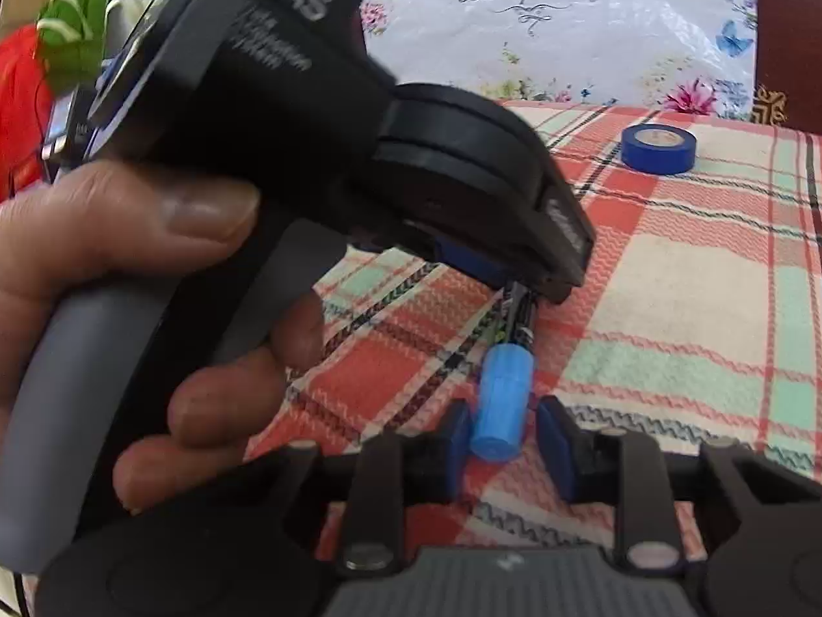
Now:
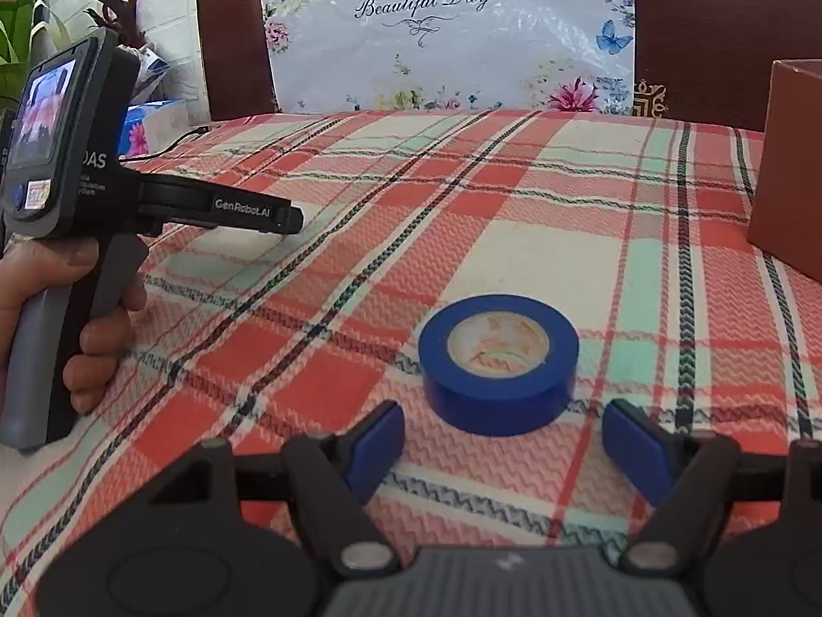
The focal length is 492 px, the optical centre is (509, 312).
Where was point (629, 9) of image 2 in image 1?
[750, 10]
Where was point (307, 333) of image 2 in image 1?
[444, 362]
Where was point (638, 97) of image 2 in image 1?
[757, 103]
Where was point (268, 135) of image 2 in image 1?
hidden
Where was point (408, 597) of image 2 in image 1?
on the gripper
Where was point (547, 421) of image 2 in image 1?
hidden
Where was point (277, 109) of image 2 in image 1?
hidden
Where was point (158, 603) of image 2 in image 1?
on the gripper
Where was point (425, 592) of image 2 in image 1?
on the gripper
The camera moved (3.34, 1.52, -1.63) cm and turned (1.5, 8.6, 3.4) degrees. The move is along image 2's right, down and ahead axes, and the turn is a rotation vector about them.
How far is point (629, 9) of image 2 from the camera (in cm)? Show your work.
In image 1: (750, 10)
Lens distortion: too large to triangulate
Estimated depth ≈ 40.2 cm
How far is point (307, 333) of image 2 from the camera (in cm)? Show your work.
In image 1: (444, 362)
Lens distortion: too large to triangulate
Estimated depth ≈ 19.5 cm
